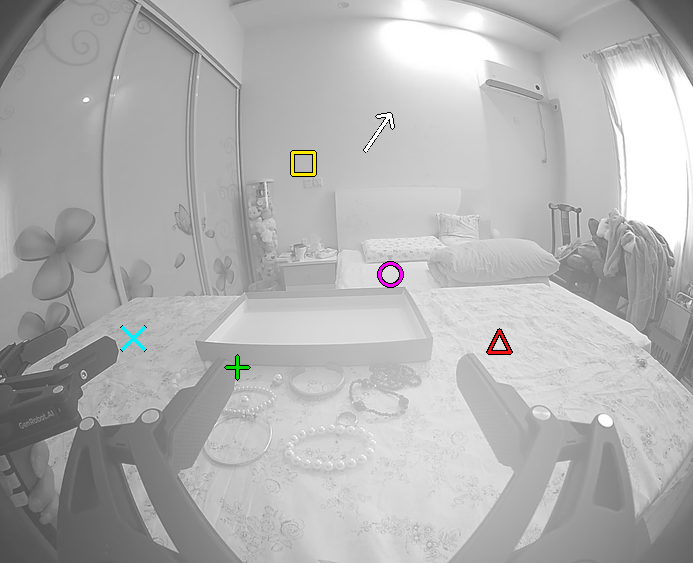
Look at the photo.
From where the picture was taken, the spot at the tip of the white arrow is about 213.6 centimeters away.
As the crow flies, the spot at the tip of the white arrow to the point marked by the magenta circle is 158.9 centimeters.
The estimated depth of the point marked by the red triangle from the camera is 35.0 centimeters.
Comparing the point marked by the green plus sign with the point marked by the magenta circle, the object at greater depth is the point marked by the magenta circle.
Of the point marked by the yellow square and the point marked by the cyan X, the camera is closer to the point marked by the cyan X.
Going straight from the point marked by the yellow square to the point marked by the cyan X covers 223.5 centimeters.
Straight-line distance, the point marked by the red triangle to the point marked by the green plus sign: 38.2 centimeters.
